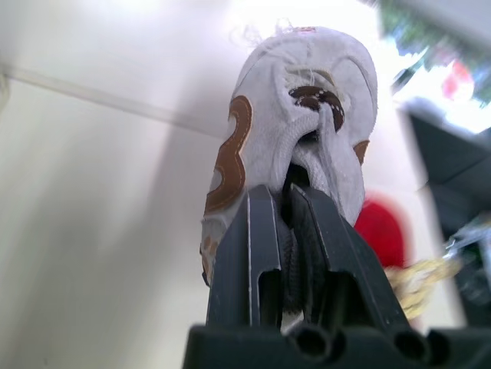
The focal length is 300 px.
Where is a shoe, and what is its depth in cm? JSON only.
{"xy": [304, 101], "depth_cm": 11.1}
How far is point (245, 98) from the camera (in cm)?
12.5
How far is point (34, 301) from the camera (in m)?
0.147
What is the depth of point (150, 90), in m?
0.237
